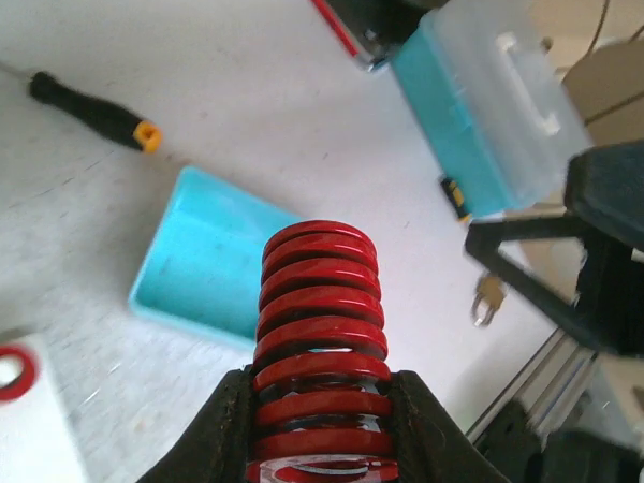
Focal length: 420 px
depth of the spot at 540,272
In centimeters, please. roughly 64.2 cm
Looking at this photo, what's the depth of the spot at 560,79 (centimeters)? roughly 56.3 cm
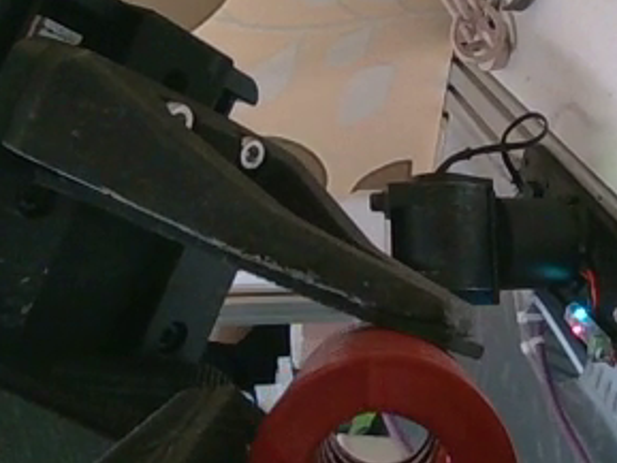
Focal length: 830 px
depth of the spot at 201,425
In centimeters, please. roughly 9.3 cm
Looking at this photo, what's the depth of the spot at 24,342 (centimeters)? roughly 17.1 cm
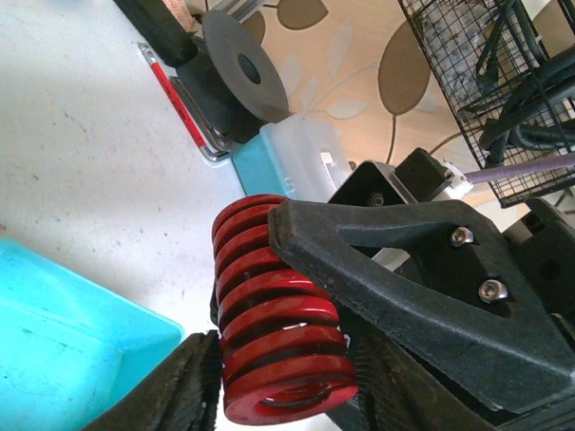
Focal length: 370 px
depth of the spot at 357,67
In centimeters, please. roughly 60.8 cm
Looking at this photo, what's the depth of the spot at 503,261 (centimeters)? roughly 11.2 cm
